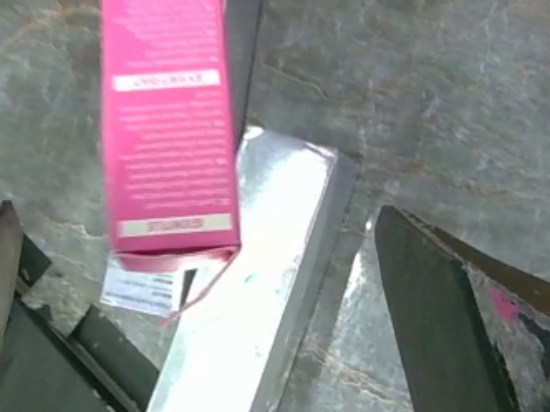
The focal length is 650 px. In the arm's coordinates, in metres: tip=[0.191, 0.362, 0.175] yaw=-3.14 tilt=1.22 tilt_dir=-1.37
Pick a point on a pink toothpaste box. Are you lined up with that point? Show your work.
Pink toothpaste box: at (166, 96)
Going straight down, the gripper lands at: (220, 232)
Offset right in the image ~ -0.013 m
Offset up in the image ~ 0.036 m
Image right, in the arm's axes = (cos(yaw), sin(yaw)) = (cos(-3.14), sin(-3.14)) = (-1.000, -0.002)
Image up, in the arm's axes = (-sin(yaw), cos(yaw)) = (0.002, -1.000)
Move = offset right * image right + offset up * image up = -0.013 * (-1.000, -0.002) + 0.036 * (0.002, -1.000) = (0.013, -0.036) m
Target = tip + move = (0.191, 0.362) + (0.013, -0.036) = (0.204, 0.326) m
Distance to move = sqrt(0.013**2 + (-0.036)**2) = 0.038 m
Lined up (within 0.02 m)? 0.038 >= 0.02, so no
